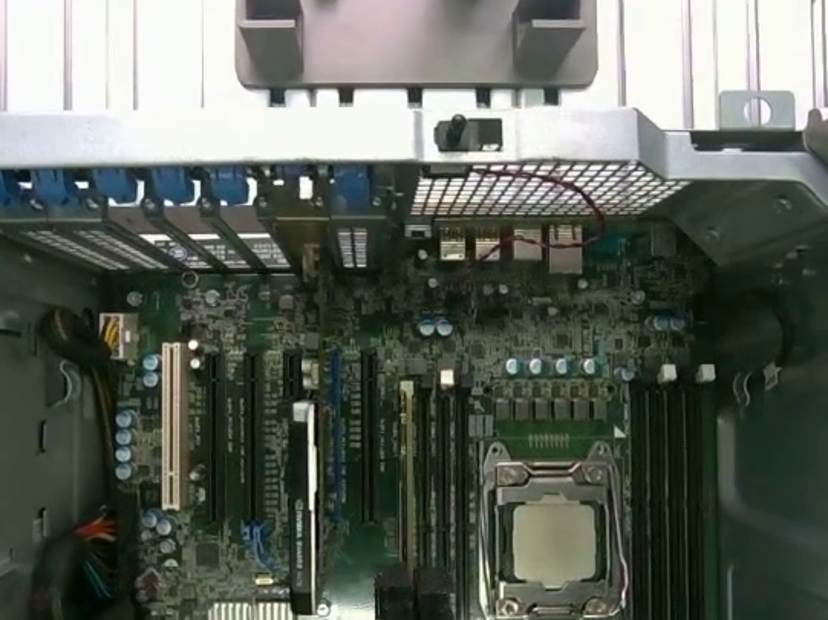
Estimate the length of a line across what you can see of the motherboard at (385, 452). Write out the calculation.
Actual span ≈ 31.5 cm
Edge pixels: (117, 457), (713, 448)
Span in pixels = sqrt((713 - 117)^2 + (457 - 448)^2) = 596 px
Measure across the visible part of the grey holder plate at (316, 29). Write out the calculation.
Actual span ≈ 20.3 cm
Edge pixels: (236, 36), (596, 36)
Span in pixels = 596 - 236 = 360 px
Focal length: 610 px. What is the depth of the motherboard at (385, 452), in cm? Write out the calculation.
Distance = focal length * actual span / span in pixels = 610 * 31.5 / 596 = 32.2 cm
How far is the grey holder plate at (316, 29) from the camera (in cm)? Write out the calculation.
Distance = focal length * actual span / span in pixels = 610 * 20.3 / 360 = 34.4 cm
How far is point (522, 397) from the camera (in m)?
0.322
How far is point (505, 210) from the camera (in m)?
0.284
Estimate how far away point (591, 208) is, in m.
0.274
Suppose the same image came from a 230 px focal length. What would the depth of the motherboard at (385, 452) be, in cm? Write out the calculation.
Distance = focal length * actual span / span in pixels = 230 * 31.5 / 596 = 12.2 cm
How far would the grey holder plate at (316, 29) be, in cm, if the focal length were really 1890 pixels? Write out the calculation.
Distance = focal length * actual span / span in pixels = 1890 * 20.3 / 360 = 106.6 cm
